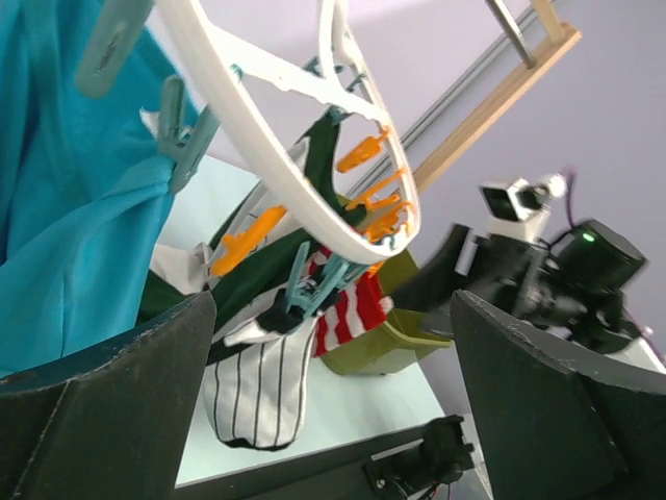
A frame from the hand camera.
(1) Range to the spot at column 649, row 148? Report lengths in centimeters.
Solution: ~79.3 cm.
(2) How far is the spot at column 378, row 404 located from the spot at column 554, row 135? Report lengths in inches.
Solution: ~27.9 in.
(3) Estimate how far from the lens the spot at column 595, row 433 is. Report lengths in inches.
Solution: ~2.7 in.
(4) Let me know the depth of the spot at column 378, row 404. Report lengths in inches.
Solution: ~30.8 in.
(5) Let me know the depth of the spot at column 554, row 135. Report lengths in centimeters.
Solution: ~91.8 cm.
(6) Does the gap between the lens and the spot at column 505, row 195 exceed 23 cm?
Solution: Yes.
